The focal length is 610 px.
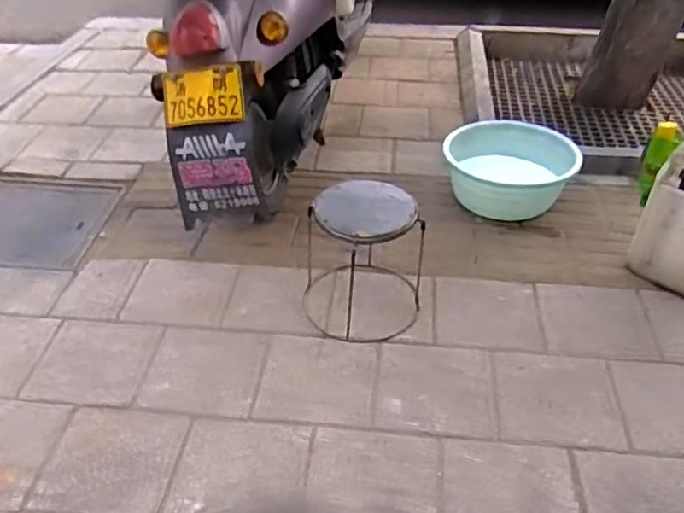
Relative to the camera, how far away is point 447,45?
104.21 inches

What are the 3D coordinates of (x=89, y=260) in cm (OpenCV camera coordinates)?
(-66.7, 1.5, 161.3)

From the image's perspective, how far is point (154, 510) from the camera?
3.431 feet

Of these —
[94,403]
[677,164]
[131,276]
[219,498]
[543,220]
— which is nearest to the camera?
[219,498]

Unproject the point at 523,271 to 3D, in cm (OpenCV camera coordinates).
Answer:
(46.6, 4.4, 158.5)

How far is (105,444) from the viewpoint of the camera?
115.1 centimetres

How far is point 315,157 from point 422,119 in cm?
44.2

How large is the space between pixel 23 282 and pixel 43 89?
45.56 inches

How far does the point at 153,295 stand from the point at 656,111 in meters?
1.932

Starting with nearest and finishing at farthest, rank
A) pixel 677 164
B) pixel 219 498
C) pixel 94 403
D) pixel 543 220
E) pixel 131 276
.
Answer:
pixel 219 498
pixel 94 403
pixel 677 164
pixel 131 276
pixel 543 220

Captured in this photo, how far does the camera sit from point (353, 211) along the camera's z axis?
1.296 meters

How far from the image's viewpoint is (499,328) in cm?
142.0

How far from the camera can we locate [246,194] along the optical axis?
1469 millimetres

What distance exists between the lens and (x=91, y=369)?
1.312 meters

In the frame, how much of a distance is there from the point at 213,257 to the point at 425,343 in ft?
2.079

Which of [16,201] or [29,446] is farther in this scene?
[16,201]

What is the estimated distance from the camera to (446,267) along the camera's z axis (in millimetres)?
1598

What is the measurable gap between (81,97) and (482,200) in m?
1.545

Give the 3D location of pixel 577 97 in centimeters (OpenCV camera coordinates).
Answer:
(88.4, -58.5, 240.0)

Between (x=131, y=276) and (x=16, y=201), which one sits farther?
(x=16, y=201)

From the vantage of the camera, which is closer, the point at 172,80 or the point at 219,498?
the point at 219,498

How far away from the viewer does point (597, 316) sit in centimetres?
145.5

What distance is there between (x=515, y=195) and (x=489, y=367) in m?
0.576
